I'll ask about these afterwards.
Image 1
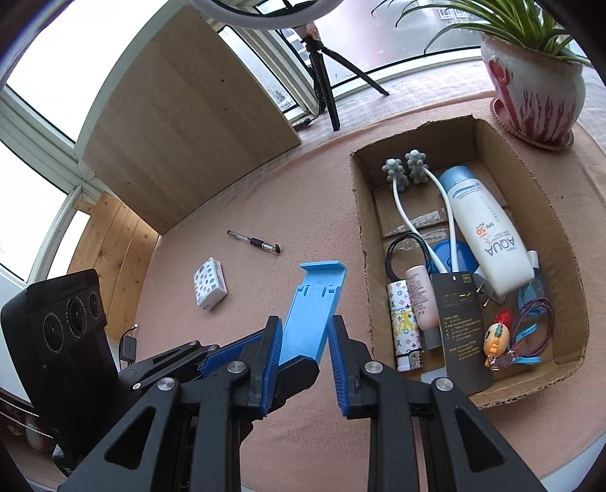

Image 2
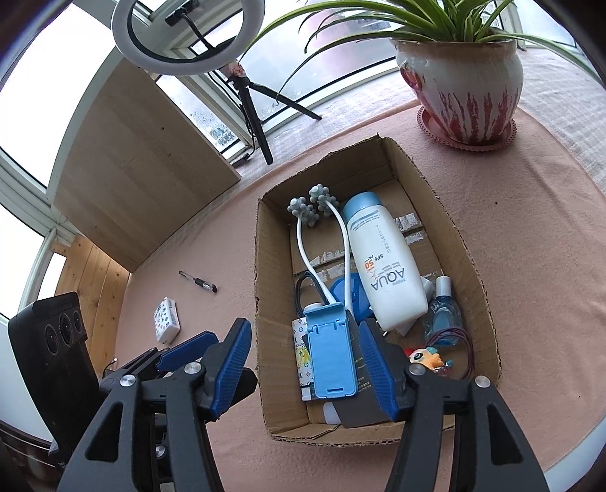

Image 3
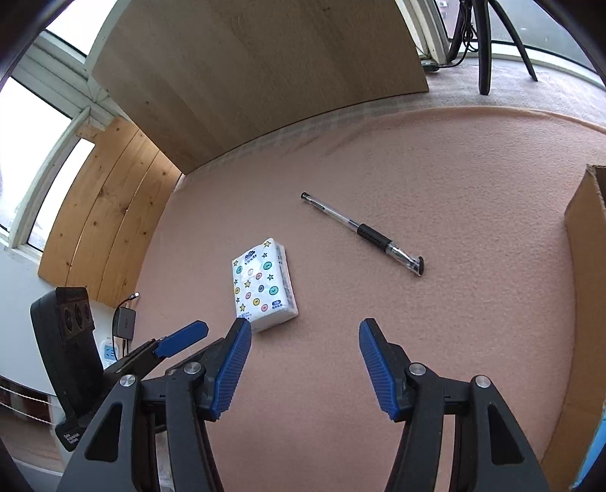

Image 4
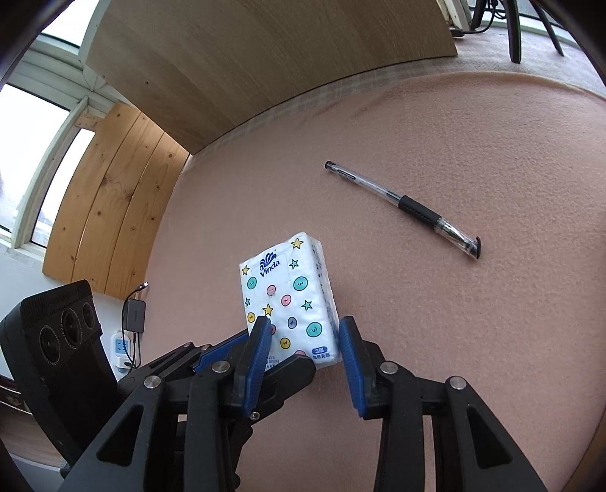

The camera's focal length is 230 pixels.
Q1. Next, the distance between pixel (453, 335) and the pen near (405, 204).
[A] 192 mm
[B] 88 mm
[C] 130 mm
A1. B

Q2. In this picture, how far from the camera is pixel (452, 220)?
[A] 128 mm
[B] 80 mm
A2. A

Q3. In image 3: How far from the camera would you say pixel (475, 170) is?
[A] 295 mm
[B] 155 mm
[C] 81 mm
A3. B

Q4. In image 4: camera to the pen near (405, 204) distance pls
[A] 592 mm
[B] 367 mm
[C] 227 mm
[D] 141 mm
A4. D

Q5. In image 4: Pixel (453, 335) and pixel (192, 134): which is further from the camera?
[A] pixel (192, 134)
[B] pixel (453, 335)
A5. A

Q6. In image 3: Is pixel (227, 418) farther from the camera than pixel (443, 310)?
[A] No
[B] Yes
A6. B

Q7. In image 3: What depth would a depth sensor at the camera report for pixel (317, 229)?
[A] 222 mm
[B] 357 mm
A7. A

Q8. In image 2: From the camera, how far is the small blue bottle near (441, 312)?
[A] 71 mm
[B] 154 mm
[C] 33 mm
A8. B

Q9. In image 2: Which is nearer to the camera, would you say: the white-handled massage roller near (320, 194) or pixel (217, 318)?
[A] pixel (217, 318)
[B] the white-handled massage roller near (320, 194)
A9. B

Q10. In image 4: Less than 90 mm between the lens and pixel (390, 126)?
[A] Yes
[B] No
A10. B

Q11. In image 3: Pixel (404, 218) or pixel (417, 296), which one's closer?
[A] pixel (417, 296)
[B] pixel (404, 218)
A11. A

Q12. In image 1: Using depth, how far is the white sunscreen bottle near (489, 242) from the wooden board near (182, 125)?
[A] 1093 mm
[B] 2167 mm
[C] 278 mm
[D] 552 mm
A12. D

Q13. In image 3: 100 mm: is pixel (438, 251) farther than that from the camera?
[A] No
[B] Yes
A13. B

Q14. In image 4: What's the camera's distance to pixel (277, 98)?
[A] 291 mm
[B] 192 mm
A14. A

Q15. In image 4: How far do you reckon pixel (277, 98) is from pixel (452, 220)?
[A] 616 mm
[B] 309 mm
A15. B

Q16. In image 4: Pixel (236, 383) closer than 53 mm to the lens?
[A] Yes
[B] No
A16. B

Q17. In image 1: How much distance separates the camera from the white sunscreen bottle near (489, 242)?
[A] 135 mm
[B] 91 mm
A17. A

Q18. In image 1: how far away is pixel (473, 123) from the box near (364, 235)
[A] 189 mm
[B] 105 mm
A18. A

